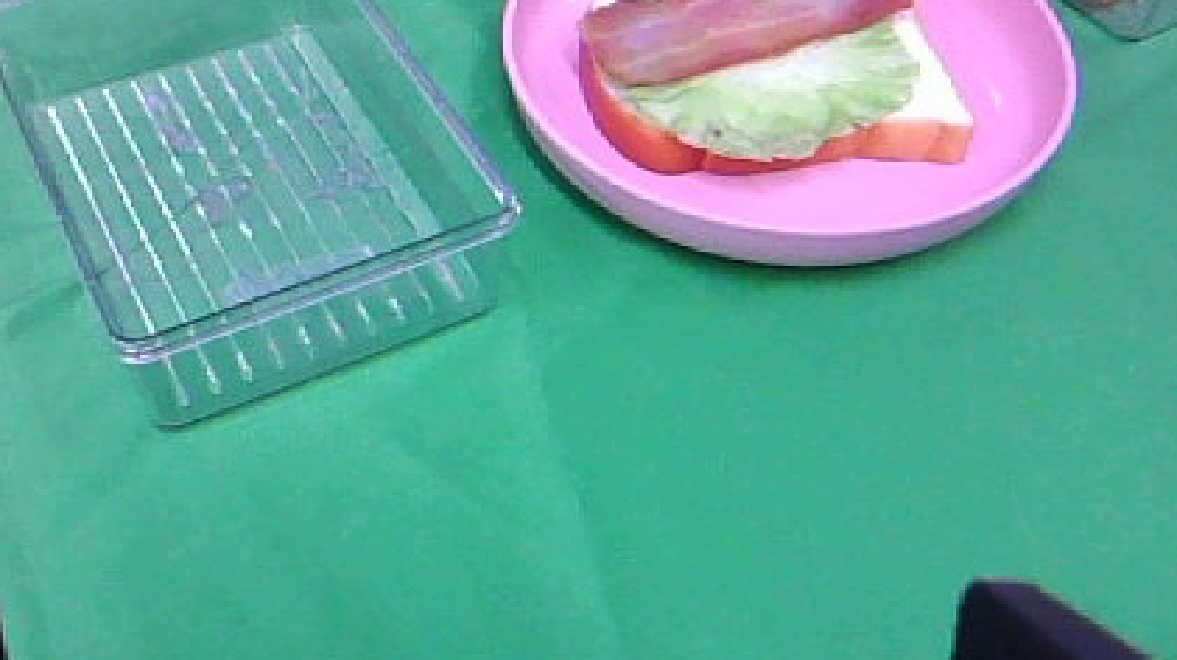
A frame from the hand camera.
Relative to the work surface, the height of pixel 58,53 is 18 mm.
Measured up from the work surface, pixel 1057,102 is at 27 mm.
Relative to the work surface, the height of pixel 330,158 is 0 mm.
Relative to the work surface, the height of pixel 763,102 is 26 mm.
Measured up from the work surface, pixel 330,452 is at 0 mm.
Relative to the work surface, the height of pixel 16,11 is 39 mm.
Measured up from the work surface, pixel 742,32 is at 30 mm.
